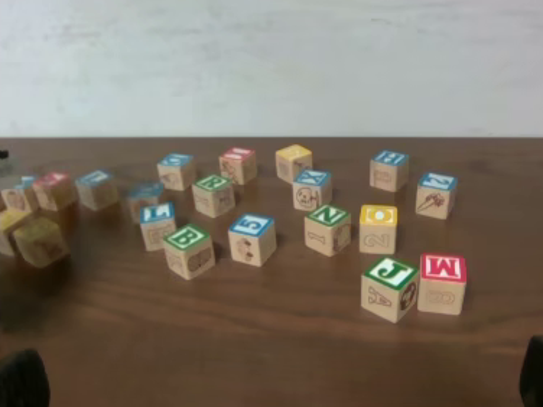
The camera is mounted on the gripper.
Q: Guess how far the spot at pixel (29, 387) is from the lens. In centimetres, please.
A: about 8.6 cm
Q: From the viewpoint of this shot, is the spot at pixel (197, 16) under 97 cm away? True or false?
A: true
Q: Which is further into the scene, the spot at pixel (198, 85) or the spot at pixel (33, 227)?
A: the spot at pixel (198, 85)
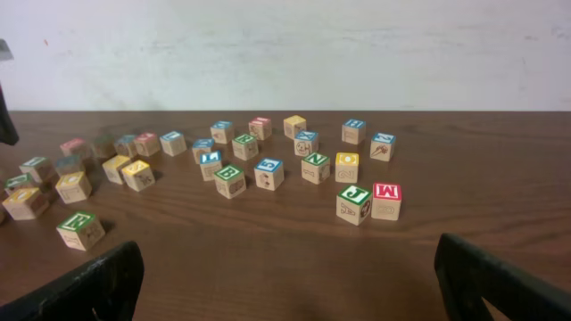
Q: Guess how far the spot at pixel (135, 94) is from the lens. In centimetres, please.
A: about 68.7 cm
Q: From the viewpoint of this shot, is the spot at pixel (272, 285) under 60 cm away? True or false?
A: true
Q: Which is further into the scene, the spot at pixel (547, 189) or the spot at pixel (171, 282)?
A: the spot at pixel (547, 189)
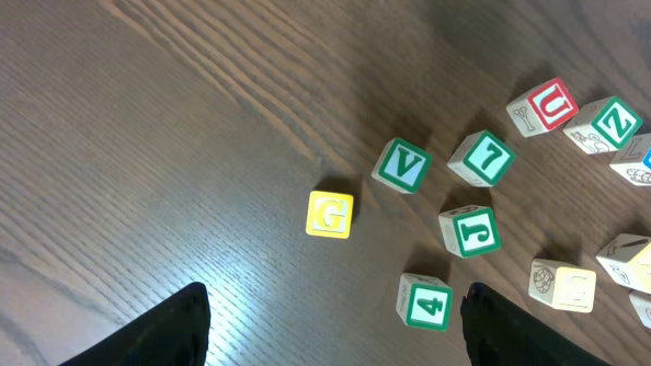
Q: Guess how far the spot at pixel (512, 169) is from the lens. In centimetres, please.
A: about 28.1 cm
Q: From the viewpoint of this shot, is the spot at pixel (166, 307) under 4 cm away? True or false?
A: false
